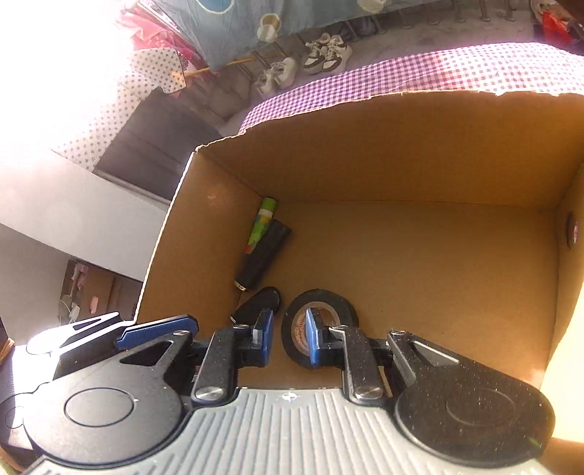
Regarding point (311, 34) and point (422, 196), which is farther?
point (311, 34)

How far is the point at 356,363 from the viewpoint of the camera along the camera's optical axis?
0.073 meters

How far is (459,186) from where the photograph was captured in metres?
0.163

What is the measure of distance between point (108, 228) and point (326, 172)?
840mm

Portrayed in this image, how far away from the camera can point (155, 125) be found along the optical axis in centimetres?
91.8

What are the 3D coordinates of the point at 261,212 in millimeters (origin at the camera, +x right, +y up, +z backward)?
(-30, 39, -288)

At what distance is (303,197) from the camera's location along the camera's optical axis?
0.265 metres

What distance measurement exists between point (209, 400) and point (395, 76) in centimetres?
34.5

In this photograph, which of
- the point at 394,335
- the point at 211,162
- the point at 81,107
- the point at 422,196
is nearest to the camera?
the point at 394,335

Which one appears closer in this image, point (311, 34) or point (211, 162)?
point (211, 162)

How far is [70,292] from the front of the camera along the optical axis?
86.4 cm

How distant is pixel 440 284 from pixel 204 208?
21.3cm

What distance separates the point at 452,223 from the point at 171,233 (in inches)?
9.16

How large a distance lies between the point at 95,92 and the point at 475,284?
1159 mm

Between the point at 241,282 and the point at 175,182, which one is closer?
the point at 241,282

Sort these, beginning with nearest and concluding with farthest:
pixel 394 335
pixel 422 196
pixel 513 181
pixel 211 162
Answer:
pixel 394 335 → pixel 513 181 → pixel 422 196 → pixel 211 162

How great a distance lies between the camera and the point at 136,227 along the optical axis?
0.853 m

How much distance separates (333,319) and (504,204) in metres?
0.163

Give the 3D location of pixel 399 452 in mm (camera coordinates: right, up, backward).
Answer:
(21, -39, -39)

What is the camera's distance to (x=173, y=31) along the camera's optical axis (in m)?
1.066

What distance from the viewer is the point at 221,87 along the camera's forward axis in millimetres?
1458

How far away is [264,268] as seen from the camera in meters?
0.268

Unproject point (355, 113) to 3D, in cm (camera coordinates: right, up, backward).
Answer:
(3.9, 8.0, -14.3)
